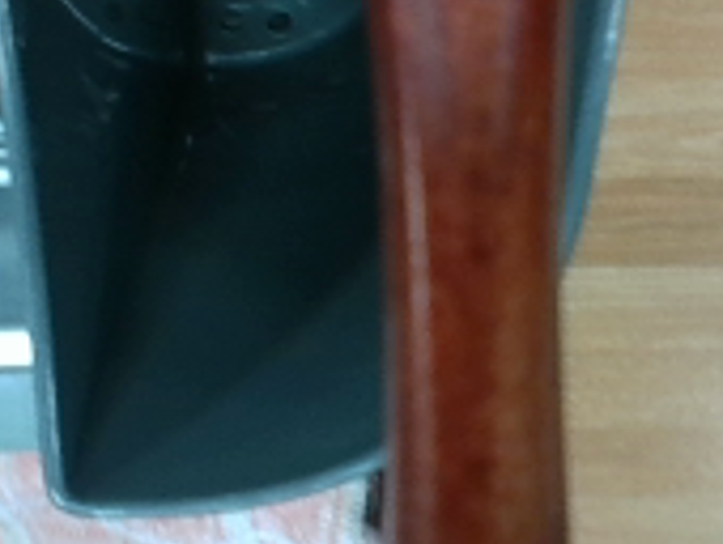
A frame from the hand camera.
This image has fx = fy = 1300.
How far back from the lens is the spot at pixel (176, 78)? 8.2 inches.
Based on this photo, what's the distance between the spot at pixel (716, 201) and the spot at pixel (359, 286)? 6.8 inches.
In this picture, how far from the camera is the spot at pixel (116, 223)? 6.4 inches.
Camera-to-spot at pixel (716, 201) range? 12.4 inches.
